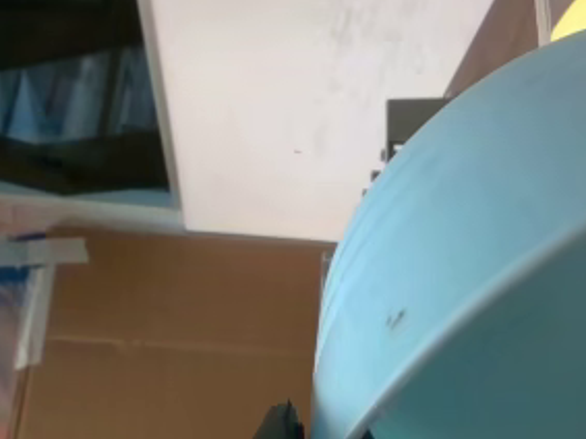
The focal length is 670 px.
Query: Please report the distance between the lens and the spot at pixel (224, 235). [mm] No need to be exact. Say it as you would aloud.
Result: one thousand two hundred eighty-six millimetres
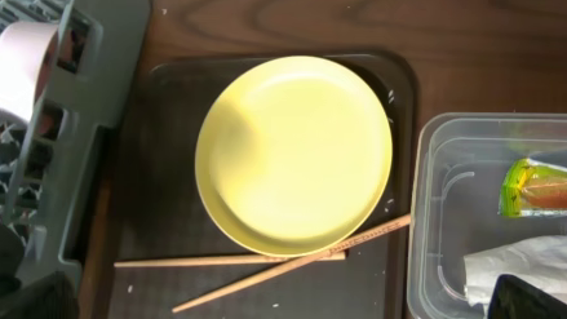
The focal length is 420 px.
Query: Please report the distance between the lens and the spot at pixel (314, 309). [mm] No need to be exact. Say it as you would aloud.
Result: three hundred fifty-seven millimetres
